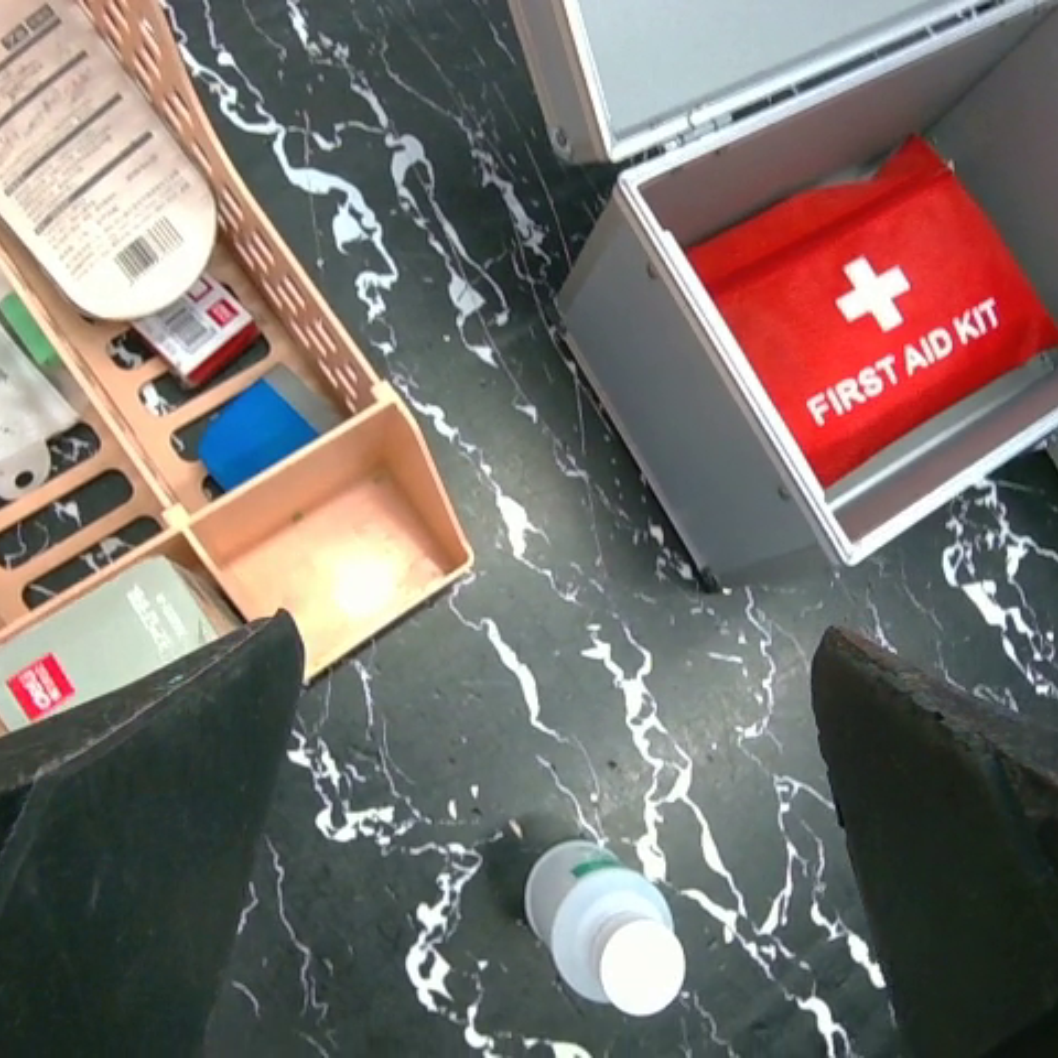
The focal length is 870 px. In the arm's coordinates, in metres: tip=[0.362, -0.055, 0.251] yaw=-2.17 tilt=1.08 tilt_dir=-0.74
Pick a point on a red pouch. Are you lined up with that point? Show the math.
Red pouch: at (873, 298)
Where the gripper would land, going straight down: (419, 678)
Error right in the picture ≈ 0.205 m
Error up in the picture ≈ 0.181 m
Picture right, in the arm's axes = (cos(yaw), sin(yaw)) = (cos(-2.17), sin(-2.17)) = (-0.564, -0.826)
Picture up, in the arm's axes = (-sin(yaw), cos(yaw)) = (0.826, -0.564)
Move = error right × picture right + error up × picture up = 0.205 × (-0.564, -0.826) + 0.181 × (0.826, -0.564) = (0.034, -0.271) m
Target = tip + move = (0.362, -0.055) + (0.034, -0.271) = (0.396, -0.326) m
Length of the move = √(0.034² + (-0.271)²) = 0.273 m
Lined up (within 0.02 m)? 0.273 ≥ 0.02, so no
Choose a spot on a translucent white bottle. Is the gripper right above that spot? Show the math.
Translucent white bottle: at (605, 924)
Where the gripper would land, going straight down: (419, 678)
Error right in the picture ≈ 0.056 m
Error up in the picture ≈ -0.083 m
Picture right, in the arm's axes = (cos(yaw), sin(yaw)) = (cos(-2.17), sin(-2.17)) = (-0.564, -0.826)
Picture up, in the arm's axes = (-sin(yaw), cos(yaw)) = (0.826, -0.564)
Move = error right × picture right + error up × picture up = 0.056 × (-0.564, -0.826) + (-0.083) × (0.826, -0.564) = (-0.100, 0.001) m
Target = tip + move = (0.362, -0.055) + (-0.100, 0.001) = (0.262, -0.054) m
Length of the move = √((-0.100)² + 0.001²) = 0.100 m
Lined up (within 0.02 m)? 0.100 ≥ 0.02, so no
